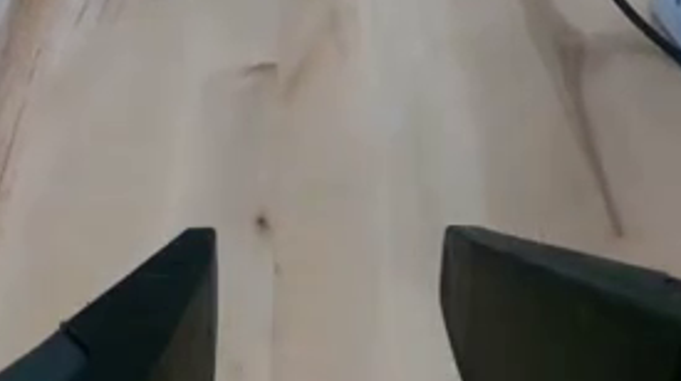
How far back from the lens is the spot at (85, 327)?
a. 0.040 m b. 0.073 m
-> b.
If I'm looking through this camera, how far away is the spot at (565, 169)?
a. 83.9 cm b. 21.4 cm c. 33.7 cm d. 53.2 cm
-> c.
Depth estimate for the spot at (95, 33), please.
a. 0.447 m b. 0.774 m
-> a.
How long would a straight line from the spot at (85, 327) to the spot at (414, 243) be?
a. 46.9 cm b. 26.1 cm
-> b.
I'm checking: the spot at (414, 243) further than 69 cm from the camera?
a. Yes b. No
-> b.
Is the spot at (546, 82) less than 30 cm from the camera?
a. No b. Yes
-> a.
